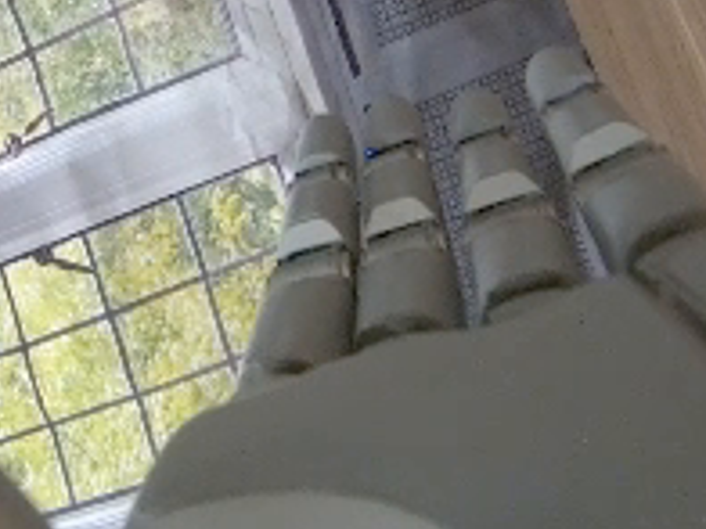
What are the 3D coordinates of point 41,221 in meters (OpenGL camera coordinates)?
(-0.215, 0.028, -0.529)

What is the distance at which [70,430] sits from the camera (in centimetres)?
54.7

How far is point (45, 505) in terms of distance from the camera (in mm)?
558

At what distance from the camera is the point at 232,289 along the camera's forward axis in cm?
53.2

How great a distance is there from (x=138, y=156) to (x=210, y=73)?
70 millimetres

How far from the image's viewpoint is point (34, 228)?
0.530 meters

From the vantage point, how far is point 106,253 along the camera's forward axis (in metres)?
0.528

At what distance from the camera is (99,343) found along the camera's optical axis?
53.5 cm

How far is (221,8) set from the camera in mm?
502

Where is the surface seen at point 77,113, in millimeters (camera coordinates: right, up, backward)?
(-187, 94, -514)

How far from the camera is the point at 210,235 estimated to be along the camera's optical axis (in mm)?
528

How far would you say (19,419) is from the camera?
0.550 meters

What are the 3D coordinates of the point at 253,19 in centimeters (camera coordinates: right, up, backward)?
(-6.6, 14.8, -50.4)
